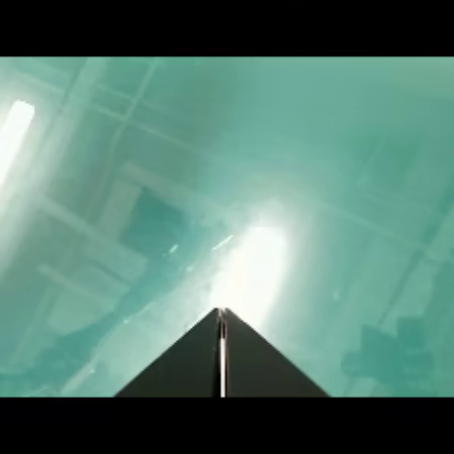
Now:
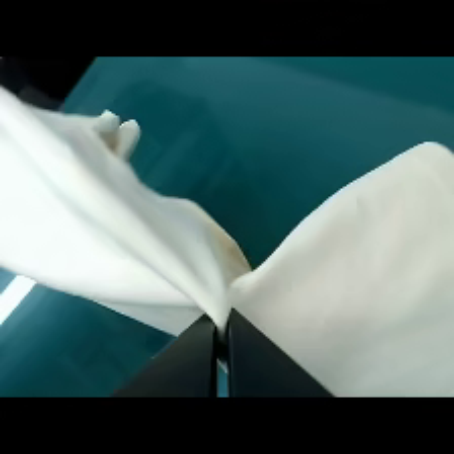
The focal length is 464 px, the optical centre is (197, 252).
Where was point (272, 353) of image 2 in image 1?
on the gripper
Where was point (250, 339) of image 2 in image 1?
on the gripper
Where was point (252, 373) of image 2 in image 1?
on the gripper
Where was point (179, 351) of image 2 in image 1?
on the gripper
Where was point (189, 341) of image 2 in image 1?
on the gripper
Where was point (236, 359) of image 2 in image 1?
on the gripper
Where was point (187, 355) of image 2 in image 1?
on the gripper
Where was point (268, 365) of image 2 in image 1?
on the gripper
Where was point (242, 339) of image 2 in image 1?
on the gripper
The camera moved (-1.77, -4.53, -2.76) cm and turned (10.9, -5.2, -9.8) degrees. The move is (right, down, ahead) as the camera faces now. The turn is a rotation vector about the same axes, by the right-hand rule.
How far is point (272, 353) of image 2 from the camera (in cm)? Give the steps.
Same point in image 1: it moves with the camera, so can't triangulate
Depth ≈ 12.9 cm
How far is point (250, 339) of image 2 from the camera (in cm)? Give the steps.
Same point in image 1: it moves with the camera, so can't triangulate
Depth ≈ 13.9 cm
